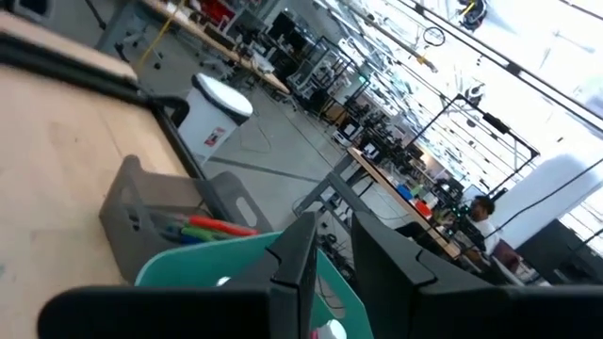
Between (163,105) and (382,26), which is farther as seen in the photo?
(382,26)

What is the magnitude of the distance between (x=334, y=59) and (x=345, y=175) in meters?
2.831

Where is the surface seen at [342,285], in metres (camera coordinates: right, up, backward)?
(0.053, -0.153, -0.405)

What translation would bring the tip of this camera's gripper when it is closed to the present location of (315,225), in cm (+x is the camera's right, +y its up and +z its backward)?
(-0.7, 0.2, 1.4)

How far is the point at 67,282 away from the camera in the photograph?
28.6 centimetres

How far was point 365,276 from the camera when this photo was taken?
0.088m

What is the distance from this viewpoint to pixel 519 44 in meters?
3.538

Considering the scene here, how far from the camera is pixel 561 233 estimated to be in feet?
6.952

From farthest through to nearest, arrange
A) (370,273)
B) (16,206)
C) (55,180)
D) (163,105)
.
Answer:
(163,105) > (55,180) > (16,206) > (370,273)

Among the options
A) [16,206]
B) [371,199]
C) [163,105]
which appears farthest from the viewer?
[371,199]

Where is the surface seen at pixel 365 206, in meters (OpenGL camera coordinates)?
(0.542, -0.305, -2.655)

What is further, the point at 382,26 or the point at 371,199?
the point at 382,26

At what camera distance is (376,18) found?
15.767 ft

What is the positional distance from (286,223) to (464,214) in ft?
5.040

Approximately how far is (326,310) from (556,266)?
247.9cm

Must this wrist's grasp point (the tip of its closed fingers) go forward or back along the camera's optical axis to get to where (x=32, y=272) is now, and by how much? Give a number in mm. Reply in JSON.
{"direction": "forward", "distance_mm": 163}

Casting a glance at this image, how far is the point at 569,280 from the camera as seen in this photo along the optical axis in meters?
2.054

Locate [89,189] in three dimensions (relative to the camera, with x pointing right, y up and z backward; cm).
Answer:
(-27.3, -2.3, -38.4)

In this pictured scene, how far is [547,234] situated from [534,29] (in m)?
2.498

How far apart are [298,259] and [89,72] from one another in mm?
662

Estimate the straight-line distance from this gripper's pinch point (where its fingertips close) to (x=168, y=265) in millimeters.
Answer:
185

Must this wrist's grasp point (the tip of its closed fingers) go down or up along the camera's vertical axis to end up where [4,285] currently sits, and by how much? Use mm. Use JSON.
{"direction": "down", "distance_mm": 77}

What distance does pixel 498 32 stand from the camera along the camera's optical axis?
3594 millimetres

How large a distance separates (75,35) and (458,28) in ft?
13.135

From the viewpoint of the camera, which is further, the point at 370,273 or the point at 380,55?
the point at 380,55

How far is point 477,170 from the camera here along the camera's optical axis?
353.0 cm

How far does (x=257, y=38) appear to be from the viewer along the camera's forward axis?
3.453m
